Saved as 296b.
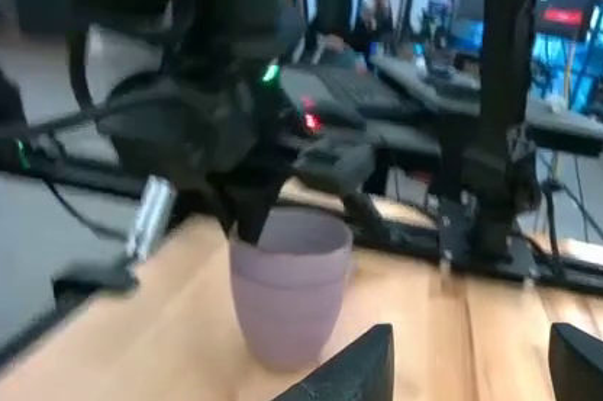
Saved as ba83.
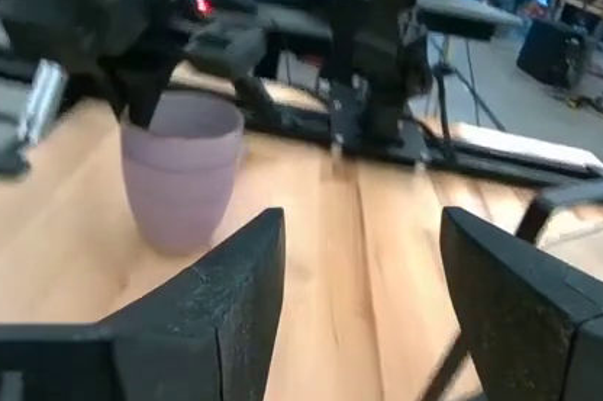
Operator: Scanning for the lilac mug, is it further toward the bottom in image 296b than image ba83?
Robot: yes
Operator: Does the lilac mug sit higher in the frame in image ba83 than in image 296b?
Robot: yes
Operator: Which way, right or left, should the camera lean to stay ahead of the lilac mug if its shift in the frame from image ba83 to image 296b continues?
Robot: right
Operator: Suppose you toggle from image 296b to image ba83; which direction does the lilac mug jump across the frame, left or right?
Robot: left
